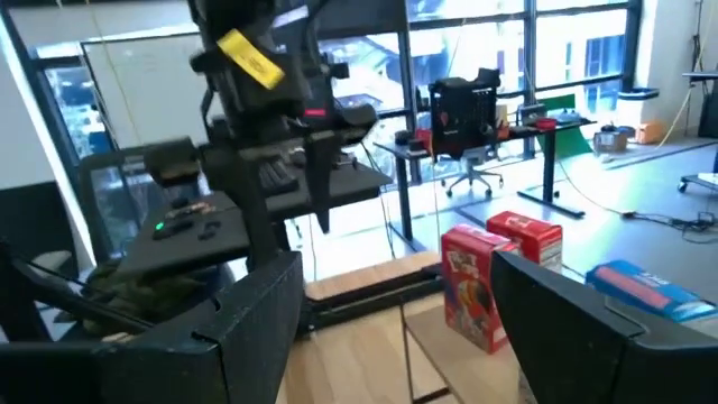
sideways + vertical offset from gripper axis to the blue box at 617,278
Use cm. Answer: right by 18.8 centimetres / down by 10.2 centimetres
so is the red box at 469,245 left of the tool tip or what
(Y/N) Answer: N
In the approach direction, what's the distance between the fingertips and the blue box at 617,278 (cm)? Answer: 15.1 centimetres
